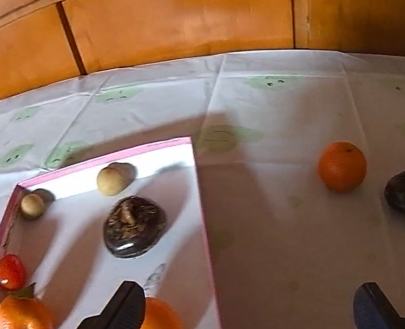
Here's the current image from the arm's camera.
please estimate depth for the spot at (282, 150)
Measure in cm. Number only.

28.5

Could you estimate how far the spot at (392, 132) is from the camera? Measure in cm. Number only.

28.2

Quick one: the dark wrinkled fruit at (135, 226) or the spot at (365, 98), which is farther out from the camera?

spot at (365, 98)

how far between the dark wrinkled fruit at (135, 226) and the spot at (42, 291)
Measure in cm. Number only.

10.0

